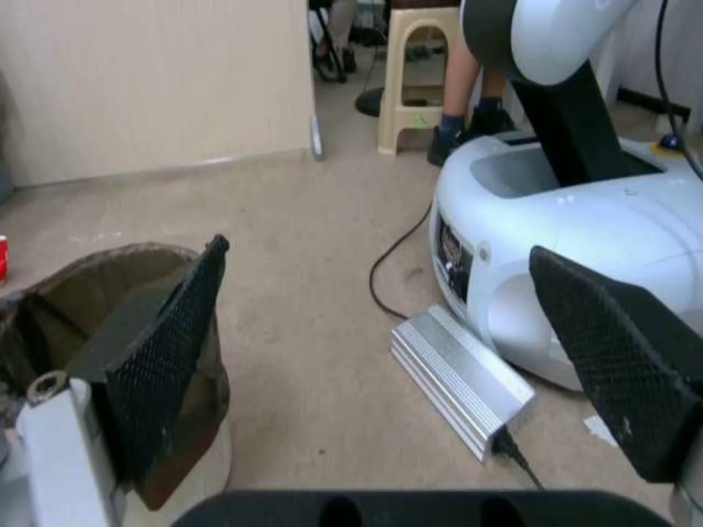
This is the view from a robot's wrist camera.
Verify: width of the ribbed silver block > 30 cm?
no
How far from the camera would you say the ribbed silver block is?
61.0 cm
